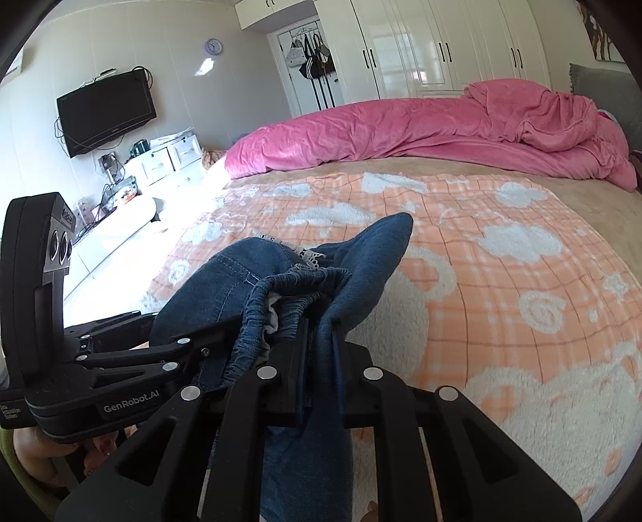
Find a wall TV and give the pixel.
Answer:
(106, 113)

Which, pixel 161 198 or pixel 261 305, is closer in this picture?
pixel 261 305

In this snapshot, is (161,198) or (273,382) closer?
(273,382)

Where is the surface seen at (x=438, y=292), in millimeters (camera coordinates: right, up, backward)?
(133, -30, -251)

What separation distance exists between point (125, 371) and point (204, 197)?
0.912 m

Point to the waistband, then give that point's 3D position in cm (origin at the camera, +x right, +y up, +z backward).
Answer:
(289, 289), at (-1.6, -1.3, -13.1)

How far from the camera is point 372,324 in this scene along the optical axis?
242 millimetres

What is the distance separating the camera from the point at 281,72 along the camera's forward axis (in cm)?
264.5

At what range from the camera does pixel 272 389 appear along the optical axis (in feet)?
0.230

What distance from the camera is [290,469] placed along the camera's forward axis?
8.3cm

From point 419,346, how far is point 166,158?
5.804 feet

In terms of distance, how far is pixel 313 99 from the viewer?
285.6 cm

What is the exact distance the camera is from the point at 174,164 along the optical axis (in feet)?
4.536

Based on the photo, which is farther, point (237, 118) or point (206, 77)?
point (237, 118)

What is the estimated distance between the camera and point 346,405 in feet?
0.213

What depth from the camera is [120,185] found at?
43.82 inches

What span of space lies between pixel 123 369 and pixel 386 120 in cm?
86.1

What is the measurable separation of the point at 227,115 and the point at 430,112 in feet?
7.304

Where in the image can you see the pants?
(361, 261)

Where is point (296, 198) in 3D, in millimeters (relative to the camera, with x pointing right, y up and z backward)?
(-53, 158, -575)
